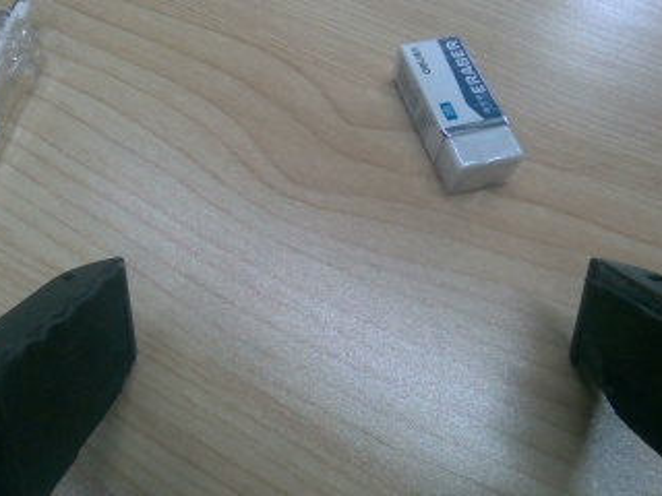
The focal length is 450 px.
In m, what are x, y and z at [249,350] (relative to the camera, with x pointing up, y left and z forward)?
(-0.022, 0.018, 0.097)

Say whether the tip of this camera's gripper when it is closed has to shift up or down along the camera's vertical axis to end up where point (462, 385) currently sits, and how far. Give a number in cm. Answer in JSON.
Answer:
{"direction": "down", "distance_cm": 2.2}

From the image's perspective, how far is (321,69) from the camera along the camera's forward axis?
0.135 meters

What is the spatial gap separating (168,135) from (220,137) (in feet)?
0.047

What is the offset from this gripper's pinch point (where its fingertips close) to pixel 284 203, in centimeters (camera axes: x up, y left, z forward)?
(1.8, 1.6, 0.1)

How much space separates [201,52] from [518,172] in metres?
0.099

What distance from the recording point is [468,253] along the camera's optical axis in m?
0.109

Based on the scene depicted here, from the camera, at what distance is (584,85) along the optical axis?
13.5cm

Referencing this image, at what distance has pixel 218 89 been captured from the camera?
0.130 meters

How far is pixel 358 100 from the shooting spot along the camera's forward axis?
0.129 meters

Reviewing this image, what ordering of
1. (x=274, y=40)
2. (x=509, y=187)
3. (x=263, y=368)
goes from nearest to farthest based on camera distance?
1. (x=263, y=368)
2. (x=509, y=187)
3. (x=274, y=40)

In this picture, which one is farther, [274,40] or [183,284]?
[274,40]

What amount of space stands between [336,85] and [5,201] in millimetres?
94

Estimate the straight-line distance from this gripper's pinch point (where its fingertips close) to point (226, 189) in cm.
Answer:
3.8

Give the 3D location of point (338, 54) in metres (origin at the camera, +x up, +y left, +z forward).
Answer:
(0.059, -0.002, 0.137)

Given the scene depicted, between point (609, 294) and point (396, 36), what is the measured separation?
0.337 ft

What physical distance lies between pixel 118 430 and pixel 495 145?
10.5 cm

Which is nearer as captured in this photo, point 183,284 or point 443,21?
point 183,284

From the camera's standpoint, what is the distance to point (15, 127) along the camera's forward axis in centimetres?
12.2

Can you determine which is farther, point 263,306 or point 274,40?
point 274,40

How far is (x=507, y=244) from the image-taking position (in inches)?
4.35

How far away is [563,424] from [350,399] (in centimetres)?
4.3

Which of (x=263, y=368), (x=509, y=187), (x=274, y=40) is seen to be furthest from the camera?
(x=274, y=40)

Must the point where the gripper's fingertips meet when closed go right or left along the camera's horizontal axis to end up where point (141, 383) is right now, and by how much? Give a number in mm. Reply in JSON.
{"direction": "left", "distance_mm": 44}

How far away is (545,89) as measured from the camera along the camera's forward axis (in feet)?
0.438

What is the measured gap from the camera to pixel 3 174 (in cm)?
11.4

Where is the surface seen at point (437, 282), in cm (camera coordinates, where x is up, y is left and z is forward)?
(-0.8, -2.4, 10.5)
